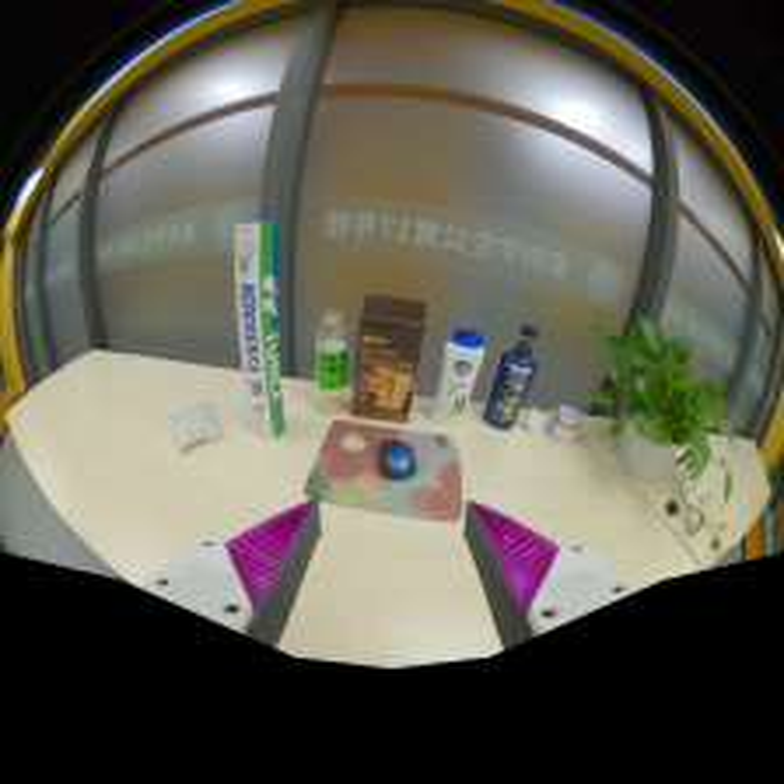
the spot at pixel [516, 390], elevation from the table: 10.8 cm
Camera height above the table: 39.6 cm
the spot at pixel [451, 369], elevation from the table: 13.5 cm
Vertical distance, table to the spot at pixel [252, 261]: 32.7 cm
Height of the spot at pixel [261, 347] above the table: 19.1 cm
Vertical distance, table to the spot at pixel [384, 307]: 23.9 cm
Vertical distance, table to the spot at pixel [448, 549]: 0.0 cm
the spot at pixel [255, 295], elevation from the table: 27.6 cm
